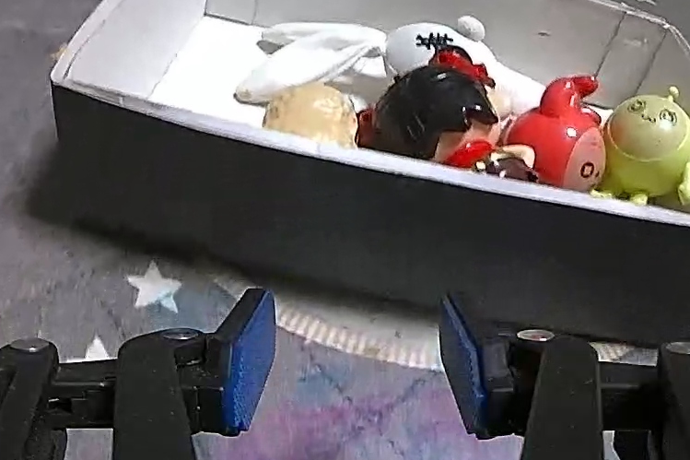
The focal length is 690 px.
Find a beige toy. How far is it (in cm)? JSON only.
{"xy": [311, 113], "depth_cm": 26.5}
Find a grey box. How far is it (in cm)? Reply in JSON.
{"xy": [411, 231], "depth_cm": 22.1}
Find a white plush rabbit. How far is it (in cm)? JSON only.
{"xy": [319, 58], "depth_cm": 32.6}
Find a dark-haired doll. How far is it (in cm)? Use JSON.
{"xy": [434, 112], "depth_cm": 26.5}
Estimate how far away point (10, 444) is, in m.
0.063
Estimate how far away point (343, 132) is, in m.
0.266
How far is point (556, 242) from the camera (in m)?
0.219
